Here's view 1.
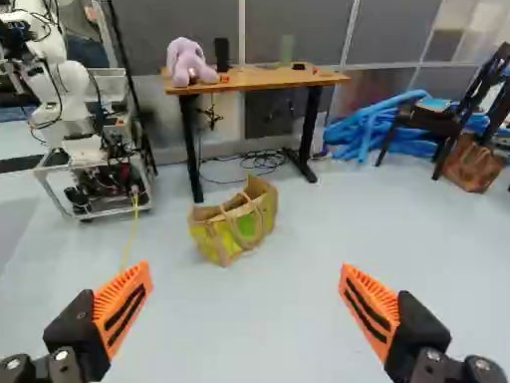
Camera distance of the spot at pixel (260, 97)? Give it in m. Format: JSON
{"result_m": 2.00}
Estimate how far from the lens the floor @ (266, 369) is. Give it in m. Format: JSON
{"result_m": 0.81}
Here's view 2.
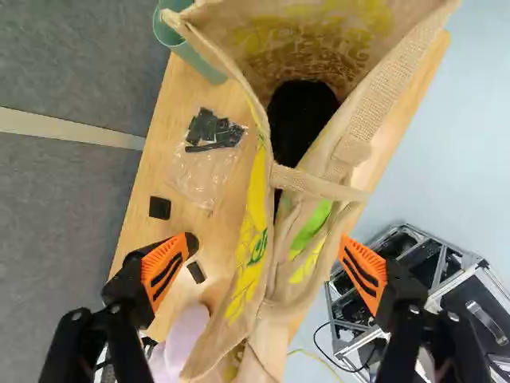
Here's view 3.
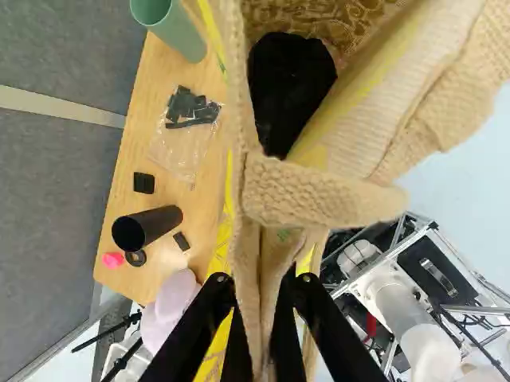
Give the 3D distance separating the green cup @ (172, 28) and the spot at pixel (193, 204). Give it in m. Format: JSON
{"result_m": 0.41}
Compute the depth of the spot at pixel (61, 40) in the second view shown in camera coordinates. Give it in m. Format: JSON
{"result_m": 0.33}
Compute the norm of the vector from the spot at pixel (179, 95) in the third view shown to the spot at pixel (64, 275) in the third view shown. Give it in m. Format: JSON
{"result_m": 0.69}
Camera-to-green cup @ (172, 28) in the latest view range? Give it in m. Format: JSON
{"result_m": 0.38}
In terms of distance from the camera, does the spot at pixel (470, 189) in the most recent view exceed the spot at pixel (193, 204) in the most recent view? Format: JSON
{"result": true}
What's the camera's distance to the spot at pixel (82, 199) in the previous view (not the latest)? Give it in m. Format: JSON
{"result_m": 0.49}
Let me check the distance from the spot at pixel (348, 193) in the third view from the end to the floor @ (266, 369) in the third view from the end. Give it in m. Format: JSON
{"result_m": 1.30}
